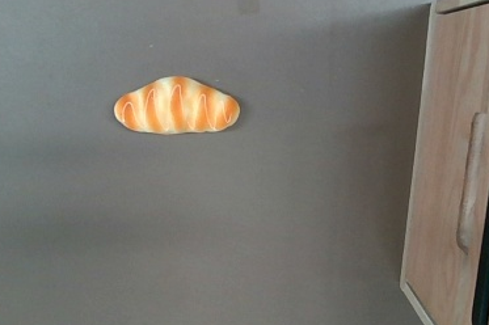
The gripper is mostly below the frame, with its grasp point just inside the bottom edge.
camera to the small bread-shaped toy distance pls
(Unit: millimeters) Format: JSON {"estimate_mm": 544}
left/right distance from the fingertips to the small bread-shaped toy
(Unit: millimeters) Format: JSON Count right as positive. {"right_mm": -72}
